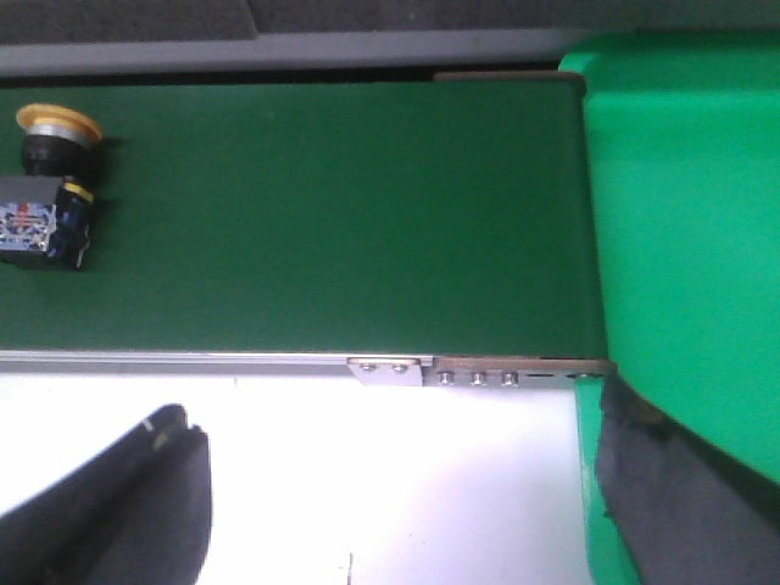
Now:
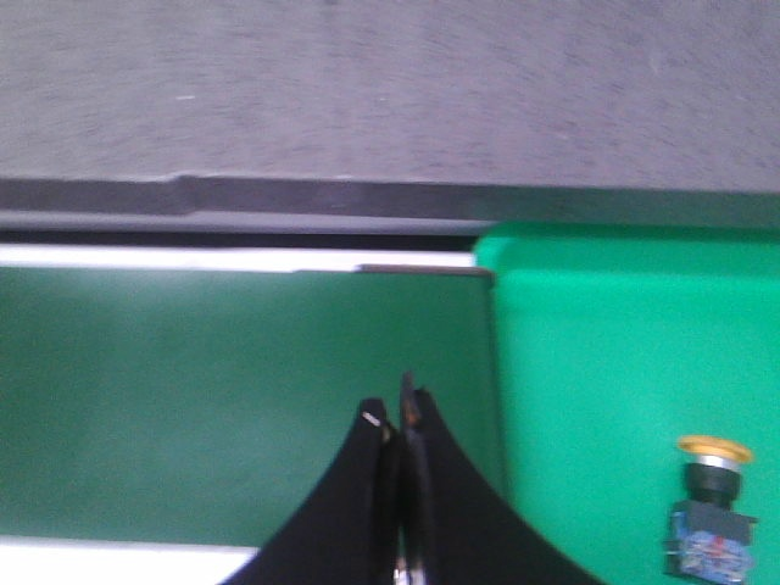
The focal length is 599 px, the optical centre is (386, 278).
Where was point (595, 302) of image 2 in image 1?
[692, 126]
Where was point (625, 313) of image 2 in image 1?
[726, 136]
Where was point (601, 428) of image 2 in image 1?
[697, 253]
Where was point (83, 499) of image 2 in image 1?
[174, 302]
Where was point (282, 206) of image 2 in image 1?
[352, 20]
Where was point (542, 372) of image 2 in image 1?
[632, 199]
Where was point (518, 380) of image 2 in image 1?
[606, 208]
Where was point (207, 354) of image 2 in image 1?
[285, 167]
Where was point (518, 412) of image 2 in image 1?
[606, 239]
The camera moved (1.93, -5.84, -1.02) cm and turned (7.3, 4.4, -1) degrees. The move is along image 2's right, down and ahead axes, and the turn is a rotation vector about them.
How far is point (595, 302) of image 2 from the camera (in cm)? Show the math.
Match in image 1: (692, 126)
Lens distortion: small
Corrected for the turn = (692, 126) rotated by (-7.3, -4.4, 1) degrees = (632, 214)
Parallax in y = 214 − 302 = -88 px
Pixels from centre = 214 − 278 = -64 px
Depth = (focal length × move down − pixels from centre × move ahead) / parallax = (599 × (-5.84) − (-64) × (-1.02)) / (-88) = (-3498.16 − 65.28) / (-88) = -3563.44 / (-88) = 40.5 cm
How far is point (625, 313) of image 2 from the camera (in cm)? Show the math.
Match in image 1: (726, 136)
Lens distortion: small
Corrected for the turn = (726, 136) rotated by (-7.3, -4.4, 1) degrees = (663, 224)
Parallax in y = 224 − 313 = -89 px
Pixels from centre = 224 − 278 = -54 px
Depth = (focal length × move down − pixels from centre × move ahead) / parallax = (599 × (-5.84) − (-54) × (-1.02)) / (-89) = (-3498.16 − 55.08) / (-89) = -3553.24 / (-89) = 39.9 cm
